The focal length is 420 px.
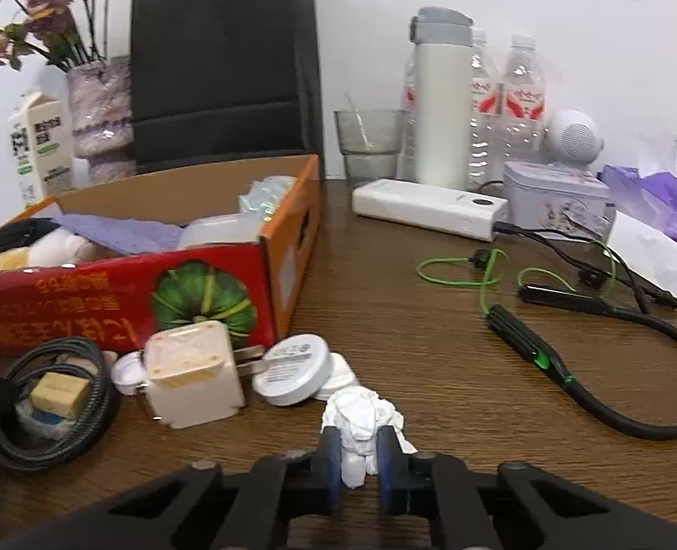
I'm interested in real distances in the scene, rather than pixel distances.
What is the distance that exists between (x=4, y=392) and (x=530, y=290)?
33.6 centimetres

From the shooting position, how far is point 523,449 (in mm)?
157

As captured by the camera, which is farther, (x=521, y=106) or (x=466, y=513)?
(x=521, y=106)

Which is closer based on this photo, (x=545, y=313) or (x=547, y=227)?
(x=545, y=313)

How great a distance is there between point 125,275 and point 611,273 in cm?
33.3

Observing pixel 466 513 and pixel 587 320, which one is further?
pixel 587 320

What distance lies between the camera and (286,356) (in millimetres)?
198

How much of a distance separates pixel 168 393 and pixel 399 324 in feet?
0.464

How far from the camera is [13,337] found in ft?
0.749

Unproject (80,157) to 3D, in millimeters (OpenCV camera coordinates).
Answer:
(-396, -197, 535)

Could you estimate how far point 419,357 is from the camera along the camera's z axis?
22.2 centimetres

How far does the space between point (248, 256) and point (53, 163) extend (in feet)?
1.763

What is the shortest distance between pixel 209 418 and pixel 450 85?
38.9 centimetres

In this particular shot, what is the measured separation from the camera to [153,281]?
0.659 ft

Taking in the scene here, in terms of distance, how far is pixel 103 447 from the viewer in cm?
16.9

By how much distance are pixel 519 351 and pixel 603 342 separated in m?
0.065

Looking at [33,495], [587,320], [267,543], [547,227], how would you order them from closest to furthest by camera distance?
[267,543]
[33,495]
[587,320]
[547,227]

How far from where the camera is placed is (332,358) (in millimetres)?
204

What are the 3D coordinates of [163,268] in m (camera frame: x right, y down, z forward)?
(-0.088, -0.006, 0.197)

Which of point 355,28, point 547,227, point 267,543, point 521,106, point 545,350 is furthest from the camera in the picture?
point 355,28

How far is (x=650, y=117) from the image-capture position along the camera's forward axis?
463 mm

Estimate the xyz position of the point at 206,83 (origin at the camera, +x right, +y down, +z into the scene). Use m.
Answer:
(-0.170, -0.252, 0.479)

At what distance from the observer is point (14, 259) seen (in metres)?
0.269
